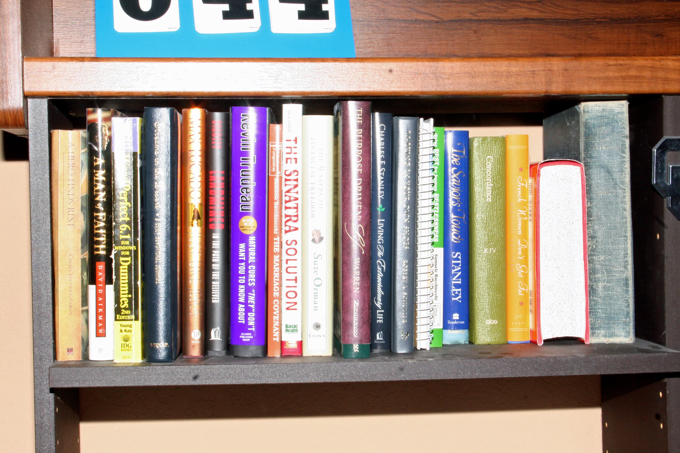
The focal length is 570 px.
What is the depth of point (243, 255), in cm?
52.5
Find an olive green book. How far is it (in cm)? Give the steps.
Pixel: (488, 240)
Opposite edges: (488, 136), (488, 342)
Span in pixels = 342 - 136 = 206 px
Actual span ≈ 20.4 cm
Distance = focal length * actual span / span in pixels = 570 * 20.4 / 206 = 56.4 cm
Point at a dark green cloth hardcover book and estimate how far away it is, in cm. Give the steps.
Pixel: (604, 208)
Opposite edges: (588, 102), (619, 341)
Span in pixels = sqrt((619 - 588)^2 + (341 - 102)^2) = 241 px
Actual span ≈ 24.0 cm
Distance = focal length * actual span / span in pixels = 570 * 24.0 / 241 = 56.8 cm
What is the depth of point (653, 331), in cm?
56.9
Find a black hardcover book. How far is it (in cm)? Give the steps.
Pixel: (160, 233)
Opposite edges: (160, 107), (162, 360)
Span in pixels = sqrt((162 - 160)^2 + (360 - 107)^2) = 253 px
Actual span ≈ 23.0 cm
Distance = focal length * actual span / span in pixels = 570 * 23.0 / 253 = 51.8 cm
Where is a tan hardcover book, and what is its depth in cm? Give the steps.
Pixel: (194, 231)
Opposite edges: (194, 109), (194, 355)
Span in pixels = 355 - 109 = 246 px
Actual span ≈ 22.9 cm
Distance = focal length * actual span / span in pixels = 570 * 22.9 / 246 = 53.1 cm
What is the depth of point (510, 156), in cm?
56.5
